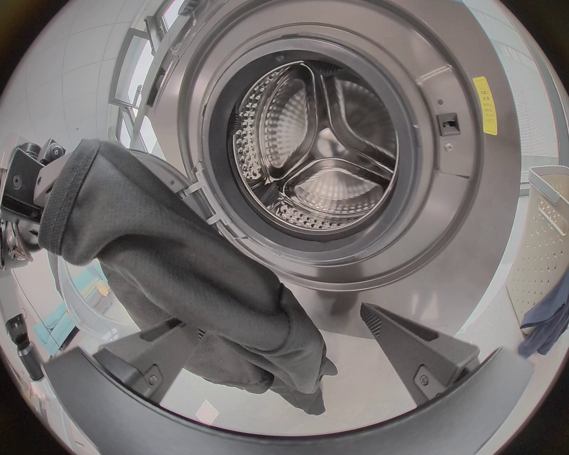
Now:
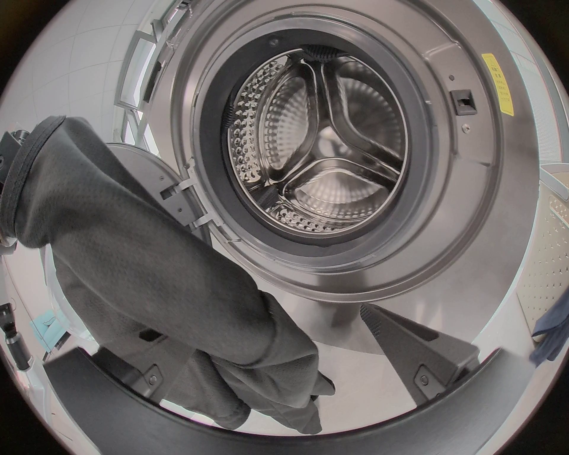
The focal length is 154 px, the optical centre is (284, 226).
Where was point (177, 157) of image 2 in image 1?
[185, 160]
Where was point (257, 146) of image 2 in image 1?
[258, 145]
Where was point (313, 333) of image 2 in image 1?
[315, 321]
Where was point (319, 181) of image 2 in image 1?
[317, 178]
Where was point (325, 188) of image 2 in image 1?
[323, 184]
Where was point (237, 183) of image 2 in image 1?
[242, 183]
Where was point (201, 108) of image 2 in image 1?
[210, 118]
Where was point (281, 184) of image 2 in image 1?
[281, 182]
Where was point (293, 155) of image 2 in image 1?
[293, 154]
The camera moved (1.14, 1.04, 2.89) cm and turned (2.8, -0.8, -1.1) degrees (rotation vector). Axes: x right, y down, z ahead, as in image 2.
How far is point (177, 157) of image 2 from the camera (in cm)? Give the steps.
In image 1: (185, 160)
Lens distortion: too large to triangulate
Depth: about 25.7 cm
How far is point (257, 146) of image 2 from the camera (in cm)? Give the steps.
In image 1: (258, 145)
Lens distortion: too large to triangulate
Depth: about 48.5 cm
